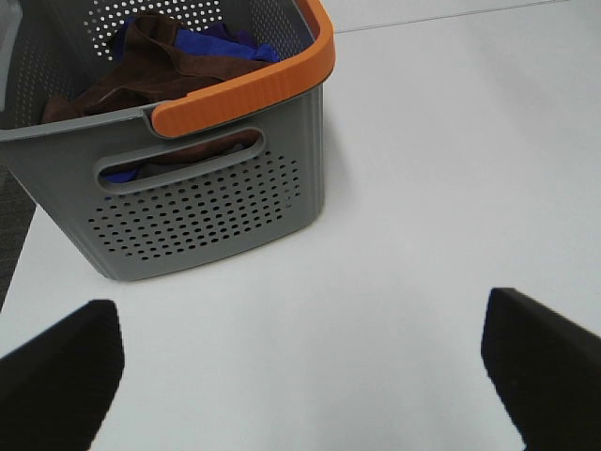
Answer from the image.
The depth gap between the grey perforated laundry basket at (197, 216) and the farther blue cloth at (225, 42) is 0.210m.
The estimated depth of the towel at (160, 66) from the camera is 0.562m.
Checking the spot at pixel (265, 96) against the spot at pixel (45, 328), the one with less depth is the spot at pixel (265, 96).
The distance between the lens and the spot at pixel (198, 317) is 0.408m.
